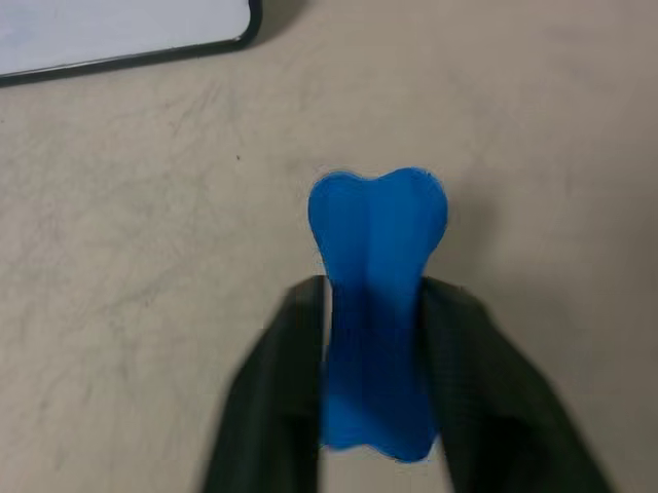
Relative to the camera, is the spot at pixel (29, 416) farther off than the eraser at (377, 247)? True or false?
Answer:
True
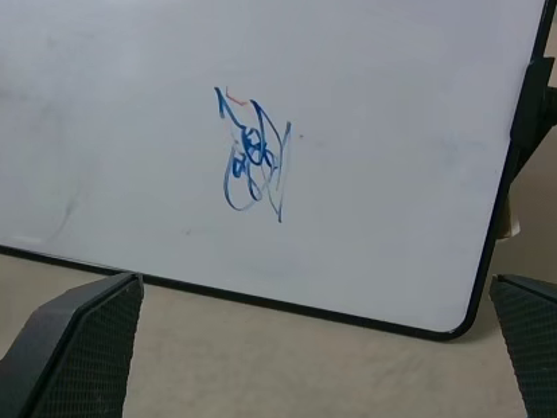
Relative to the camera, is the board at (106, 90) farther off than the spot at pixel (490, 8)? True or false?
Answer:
True
